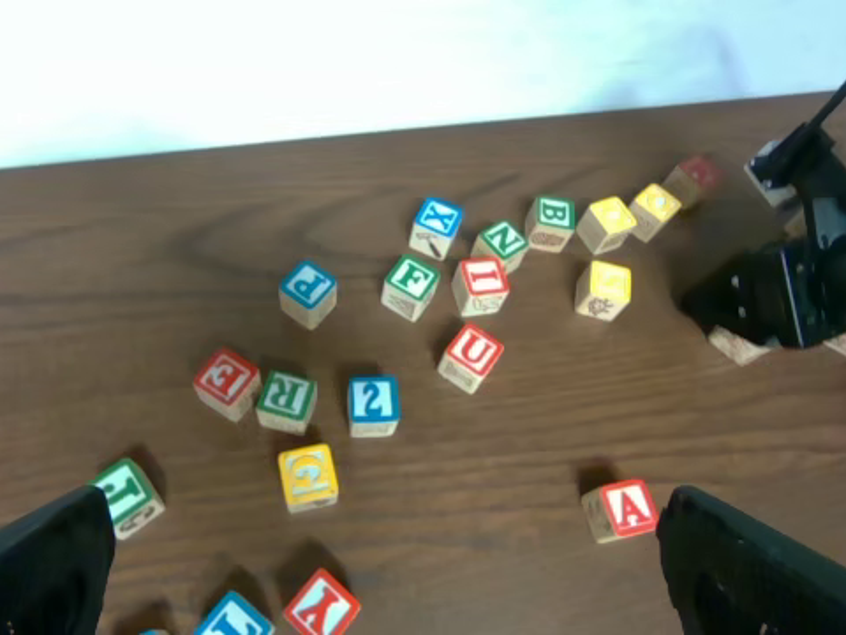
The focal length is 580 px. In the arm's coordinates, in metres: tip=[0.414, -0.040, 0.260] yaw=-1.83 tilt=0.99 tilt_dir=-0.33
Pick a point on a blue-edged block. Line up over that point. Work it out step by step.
Blue-edged block: pixel (230, 611)
Going straight down, the gripper lands at: (327, 608)
Error right in the picture ≈ -0.050 m
Error up in the picture ≈ -0.003 m
Picture right, in the arm's axes = (cos(yaw), sin(yaw)) = (cos(-1.83), sin(-1.83)) = (-0.256, -0.967)
Picture up, in the arm's axes = (-sin(yaw), cos(yaw)) = (0.967, -0.256)
Move = error right × picture right + error up × picture up = -0.050 × (-0.256, -0.967) + (-0.003) × (0.967, -0.256) = (0.010, 0.049) m
Target = tip + move = (0.414, -0.040) + (0.010, 0.049) = (0.424, 0.009) m
Distance to move = √(0.010² + 0.049²) = 0.050 m
Lined up to begin with (within 0.02 m)? 0.050 ≥ 0.02, so no
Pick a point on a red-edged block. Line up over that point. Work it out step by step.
Red-edged block: pixel (226, 385)
Going straight down, the gripper lands at: (327, 608)
Error right in the picture ≈ -0.068 m
Error up in the picture ≈ 0.121 m
Picture right, in the arm's axes = (cos(yaw), sin(yaw)) = (cos(-1.83), sin(-1.83)) = (-0.256, -0.967)
Picture up, in the arm's axes = (-sin(yaw), cos(yaw)) = (0.967, -0.256)
Move = error right × picture right + error up × picture up = -0.068 × (-0.256, -0.967) + 0.121 × (0.967, -0.256) = (0.134, 0.035) m
Target = tip + move = (0.414, -0.040) + (0.134, 0.035) = (0.548, -0.005) m
Distance to move = √(0.134² + 0.035²) = 0.138 m
Lined up to begin with (within 0.02 m)? 0.138 ≥ 0.02, so no
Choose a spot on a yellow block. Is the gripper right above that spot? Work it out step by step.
Yellow block: pixel (610, 210)
Going straight down, the gripper lands at: (327, 608)
Error right in the picture ≈ 0.206 m
Error up in the picture ≈ 0.280 m
Picture right, in the arm's axes = (cos(yaw), sin(yaw)) = (cos(-1.83), sin(-1.83)) = (-0.256, -0.967)
Picture up, in the arm's axes = (-sin(yaw), cos(yaw)) = (0.967, -0.256)
Move = error right × picture right + error up × picture up = 0.206 × (-0.256, -0.967) + 0.280 × (0.967, -0.256) = (0.218, -0.271) m
Target = tip + move = (0.414, -0.040) + (0.218, -0.271) = (0.632, -0.311) m
Distance to move = √(0.218² + (-0.271)²) = 0.348 m
Lined up (within 0.02 m)? 0.348 ≥ 0.02, so no
